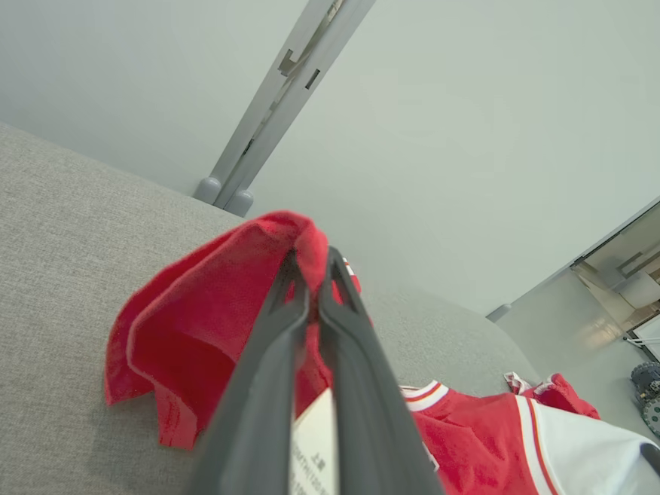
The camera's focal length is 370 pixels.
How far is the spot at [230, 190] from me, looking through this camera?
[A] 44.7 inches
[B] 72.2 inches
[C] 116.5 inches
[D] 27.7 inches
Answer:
D
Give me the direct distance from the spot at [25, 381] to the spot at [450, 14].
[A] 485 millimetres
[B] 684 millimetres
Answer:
B
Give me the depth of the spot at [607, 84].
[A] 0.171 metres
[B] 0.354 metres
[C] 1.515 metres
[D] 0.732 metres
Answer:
D
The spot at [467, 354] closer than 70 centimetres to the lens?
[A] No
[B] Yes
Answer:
B
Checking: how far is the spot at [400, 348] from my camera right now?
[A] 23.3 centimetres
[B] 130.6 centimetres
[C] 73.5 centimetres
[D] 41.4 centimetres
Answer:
D
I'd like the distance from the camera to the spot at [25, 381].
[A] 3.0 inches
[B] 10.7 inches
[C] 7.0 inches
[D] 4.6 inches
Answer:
C
